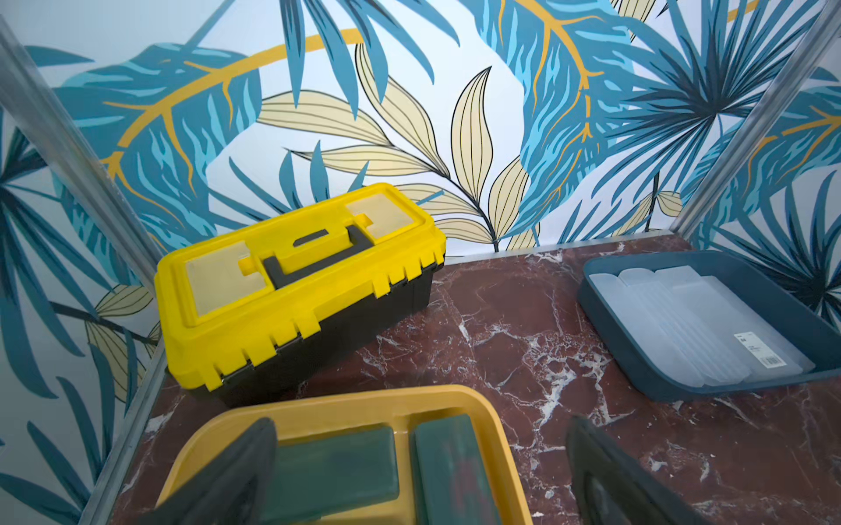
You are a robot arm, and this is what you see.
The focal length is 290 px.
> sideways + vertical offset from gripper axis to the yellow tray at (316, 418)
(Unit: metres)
You'd move 0.128 metres left and 0.241 metres down.
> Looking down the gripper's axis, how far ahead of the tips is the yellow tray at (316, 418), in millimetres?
About 181 millimetres, forward only.
